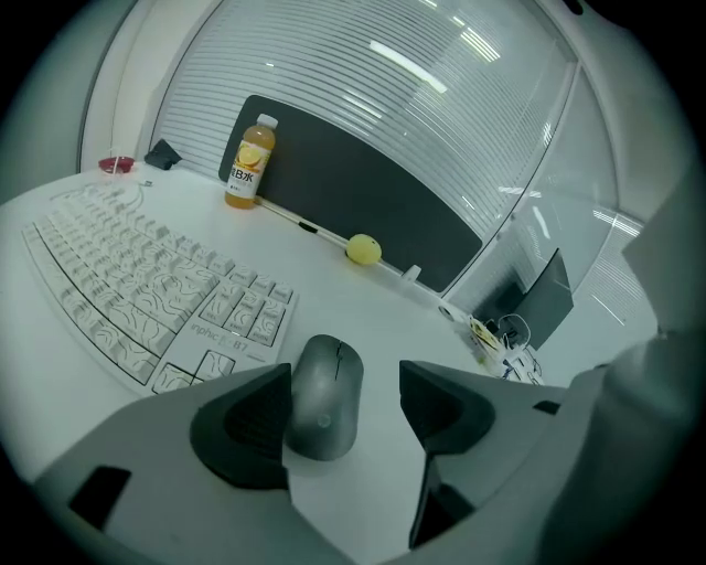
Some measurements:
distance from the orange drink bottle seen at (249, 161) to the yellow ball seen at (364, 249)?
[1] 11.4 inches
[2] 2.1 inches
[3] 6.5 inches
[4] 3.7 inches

[1] 11.4 inches

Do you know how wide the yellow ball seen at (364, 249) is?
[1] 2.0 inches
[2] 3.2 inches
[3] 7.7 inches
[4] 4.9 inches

[2] 3.2 inches

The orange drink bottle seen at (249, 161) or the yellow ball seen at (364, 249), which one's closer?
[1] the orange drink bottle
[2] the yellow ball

[1] the orange drink bottle

